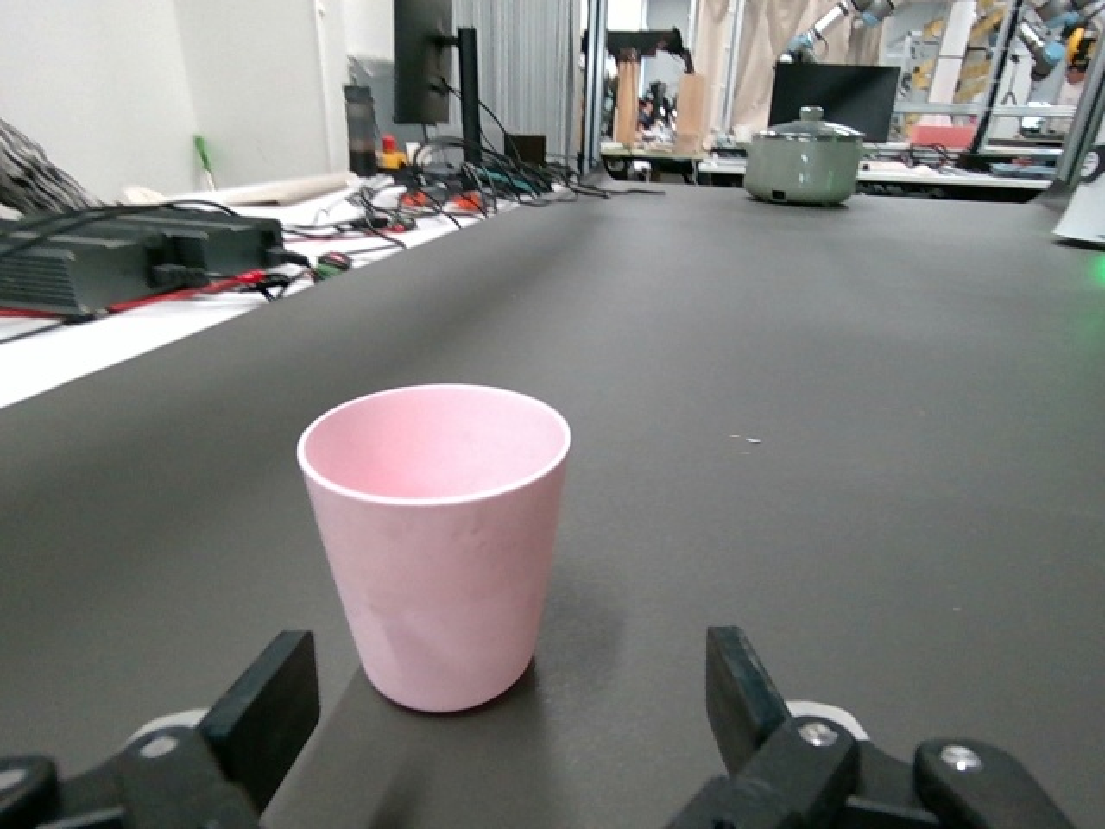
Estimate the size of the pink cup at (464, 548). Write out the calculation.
Actual span ≈ 10.1 cm
Opposite edges: (417, 388), (506, 687)
Span in pixels = √((506 - 417)² + (687 - 388)²) = 312 px
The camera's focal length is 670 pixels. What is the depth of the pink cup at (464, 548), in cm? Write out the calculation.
Depth = focal length × actual span / span in pixels = 670 × 10.1 / 312 = 21.7 cm
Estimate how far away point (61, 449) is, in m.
0.351
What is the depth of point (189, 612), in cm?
24.2
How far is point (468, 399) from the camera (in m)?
0.227
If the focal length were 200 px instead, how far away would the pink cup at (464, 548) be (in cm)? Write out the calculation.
Depth = focal length × actual span / span in pixels = 200 × 10.1 / 312 = 6.5 cm
